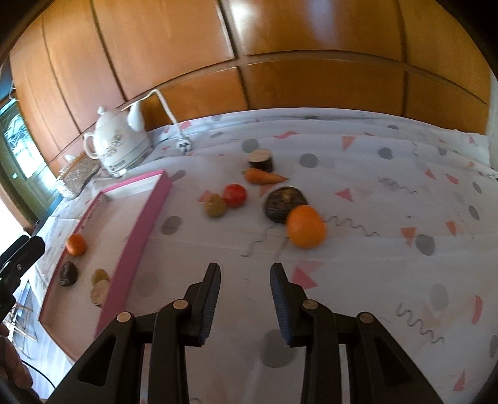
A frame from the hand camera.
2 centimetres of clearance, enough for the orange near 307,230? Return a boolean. false
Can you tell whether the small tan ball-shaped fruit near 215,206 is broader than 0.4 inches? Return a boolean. true
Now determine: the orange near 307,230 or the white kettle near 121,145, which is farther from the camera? the white kettle
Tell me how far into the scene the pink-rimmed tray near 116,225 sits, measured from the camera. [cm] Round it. 27 centimetres
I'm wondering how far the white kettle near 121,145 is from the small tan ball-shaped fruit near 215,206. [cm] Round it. 35 centimetres
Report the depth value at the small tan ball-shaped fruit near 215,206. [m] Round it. 0.22 metres
